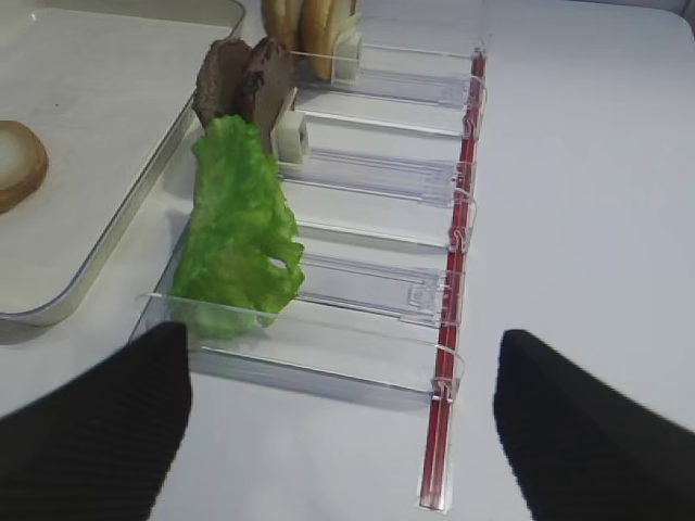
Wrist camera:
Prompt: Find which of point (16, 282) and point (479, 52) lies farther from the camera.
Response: point (479, 52)

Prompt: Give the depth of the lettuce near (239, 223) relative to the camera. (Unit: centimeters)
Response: 28

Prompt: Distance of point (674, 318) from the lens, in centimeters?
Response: 33

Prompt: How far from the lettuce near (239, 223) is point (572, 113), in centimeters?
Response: 31

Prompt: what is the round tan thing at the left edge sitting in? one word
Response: Tray

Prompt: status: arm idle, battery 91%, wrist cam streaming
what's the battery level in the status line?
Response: Battery is at 91%

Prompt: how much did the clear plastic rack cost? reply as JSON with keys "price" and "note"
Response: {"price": null, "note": "can't tell the price from a photo"}

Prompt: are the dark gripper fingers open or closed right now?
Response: They're open, spread well apart.

